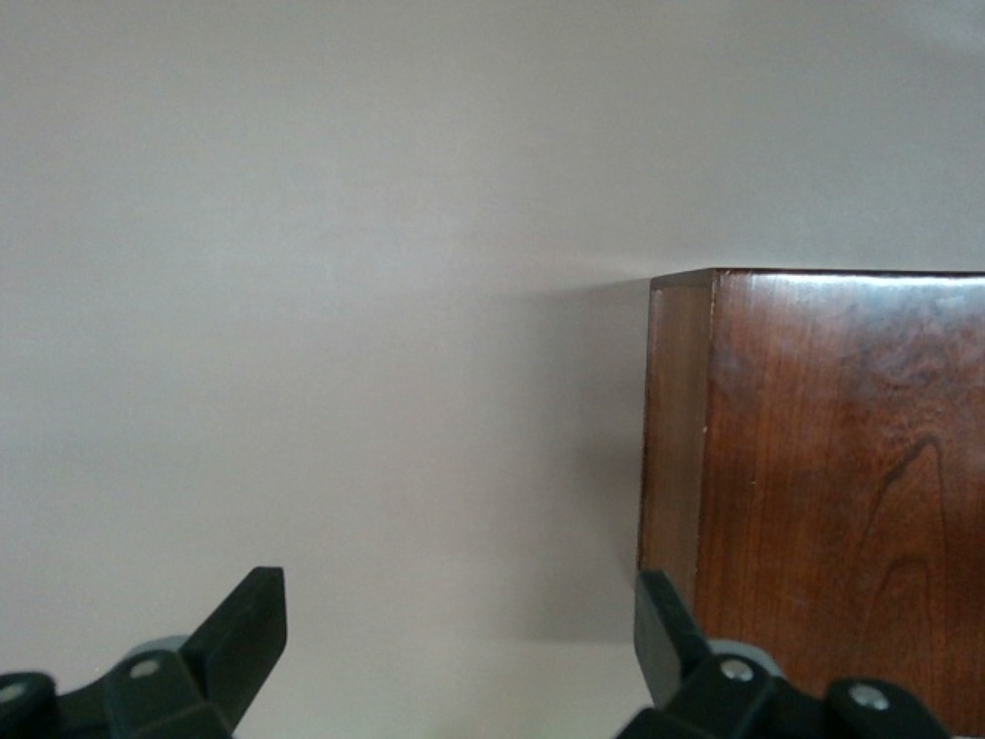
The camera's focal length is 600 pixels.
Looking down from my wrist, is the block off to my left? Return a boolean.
false

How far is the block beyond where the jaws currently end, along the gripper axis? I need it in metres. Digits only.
0.257

